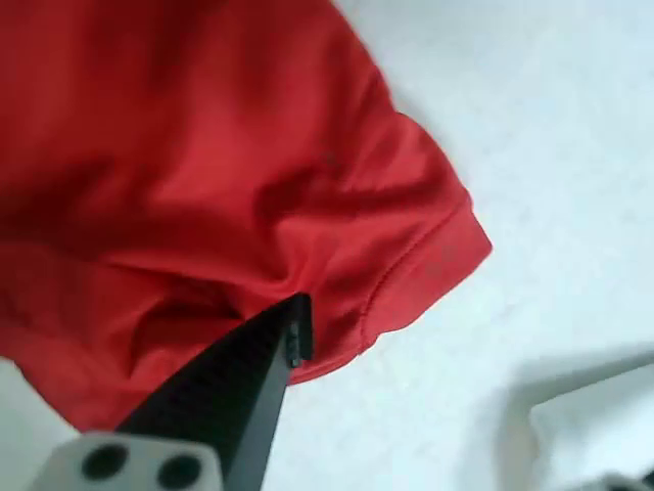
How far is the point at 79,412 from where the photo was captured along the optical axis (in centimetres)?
19.9

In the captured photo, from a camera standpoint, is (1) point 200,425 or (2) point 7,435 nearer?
(1) point 200,425

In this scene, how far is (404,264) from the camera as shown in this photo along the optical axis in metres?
0.191

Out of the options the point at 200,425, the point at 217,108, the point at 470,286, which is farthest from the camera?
the point at 470,286

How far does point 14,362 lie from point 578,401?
0.829 ft

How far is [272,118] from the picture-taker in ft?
0.580

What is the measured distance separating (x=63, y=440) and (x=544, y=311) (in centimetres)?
23.6

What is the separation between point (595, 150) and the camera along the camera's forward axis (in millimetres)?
197

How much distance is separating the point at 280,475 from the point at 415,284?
0.122 m

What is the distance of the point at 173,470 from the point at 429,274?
0.490ft

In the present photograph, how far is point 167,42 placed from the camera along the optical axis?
167 millimetres

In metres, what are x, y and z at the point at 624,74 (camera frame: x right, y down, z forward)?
(0.118, -0.071, 0.190)

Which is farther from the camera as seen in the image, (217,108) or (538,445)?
(538,445)

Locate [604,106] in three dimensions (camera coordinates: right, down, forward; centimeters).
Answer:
(11.1, -5.8, 19.3)

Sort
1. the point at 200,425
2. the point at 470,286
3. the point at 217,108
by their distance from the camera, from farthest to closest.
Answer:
the point at 470,286, the point at 217,108, the point at 200,425

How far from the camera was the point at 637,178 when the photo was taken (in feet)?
0.663

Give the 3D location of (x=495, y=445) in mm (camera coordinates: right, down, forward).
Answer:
(81, 103, 238)

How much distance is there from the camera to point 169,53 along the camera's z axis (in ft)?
0.549

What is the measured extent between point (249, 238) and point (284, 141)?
0.135 feet

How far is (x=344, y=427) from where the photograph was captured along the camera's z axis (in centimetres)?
22.9

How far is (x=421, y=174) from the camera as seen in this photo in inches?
7.37

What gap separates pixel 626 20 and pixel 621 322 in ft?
0.440

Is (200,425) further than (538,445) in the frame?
No
